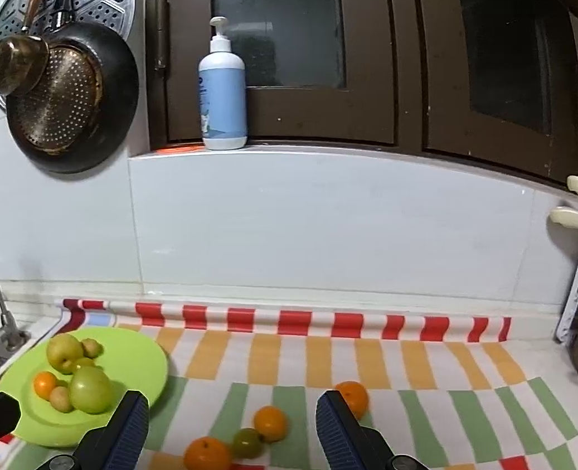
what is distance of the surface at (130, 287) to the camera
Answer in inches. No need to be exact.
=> 19
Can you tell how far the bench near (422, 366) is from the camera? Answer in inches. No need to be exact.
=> 16
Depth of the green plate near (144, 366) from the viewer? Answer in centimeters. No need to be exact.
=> 36
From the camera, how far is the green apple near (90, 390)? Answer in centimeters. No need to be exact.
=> 27
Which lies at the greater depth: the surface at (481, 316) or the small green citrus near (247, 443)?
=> surface at (481, 316)
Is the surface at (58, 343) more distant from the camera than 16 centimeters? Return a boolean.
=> True
